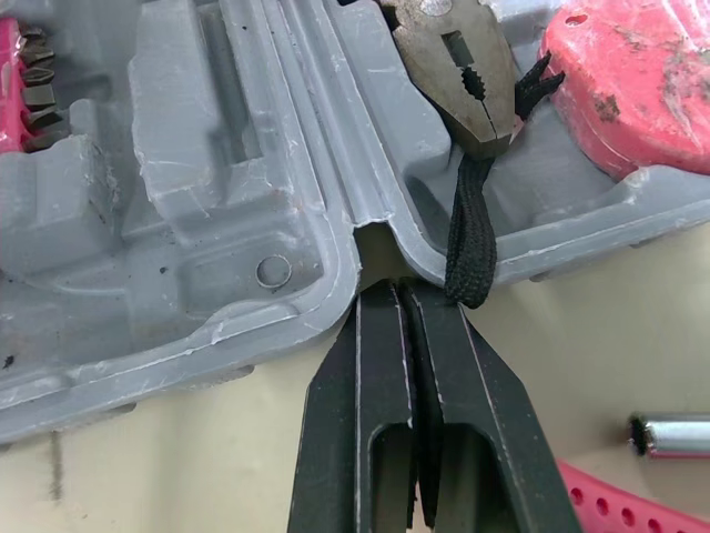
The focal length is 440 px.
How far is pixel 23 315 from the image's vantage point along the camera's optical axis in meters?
0.102

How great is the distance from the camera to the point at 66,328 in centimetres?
10.1

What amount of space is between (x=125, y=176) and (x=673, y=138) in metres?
0.124

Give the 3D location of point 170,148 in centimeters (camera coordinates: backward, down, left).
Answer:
(-10.0, -2.7, 4.2)

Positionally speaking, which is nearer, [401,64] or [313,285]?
[313,285]

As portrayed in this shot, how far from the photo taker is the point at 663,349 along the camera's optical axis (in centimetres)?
9.5

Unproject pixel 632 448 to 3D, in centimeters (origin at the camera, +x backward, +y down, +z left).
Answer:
(-9.0, 3.9, -5.9)

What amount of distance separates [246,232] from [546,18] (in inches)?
3.84

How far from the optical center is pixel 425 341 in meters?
0.073

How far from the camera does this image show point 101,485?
0.290 ft

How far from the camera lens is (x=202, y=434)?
91 millimetres

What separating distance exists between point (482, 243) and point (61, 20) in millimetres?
135

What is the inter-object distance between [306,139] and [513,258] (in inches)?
1.97

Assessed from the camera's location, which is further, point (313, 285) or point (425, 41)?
point (425, 41)

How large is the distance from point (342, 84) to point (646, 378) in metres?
0.095

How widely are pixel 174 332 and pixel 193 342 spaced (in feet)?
0.076

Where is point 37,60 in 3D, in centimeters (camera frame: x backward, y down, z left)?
(-11.4, -5.4, 8.3)

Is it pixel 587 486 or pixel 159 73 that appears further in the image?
pixel 159 73

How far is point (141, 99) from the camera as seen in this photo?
0.349 ft

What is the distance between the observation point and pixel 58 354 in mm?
99

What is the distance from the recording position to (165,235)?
108 mm
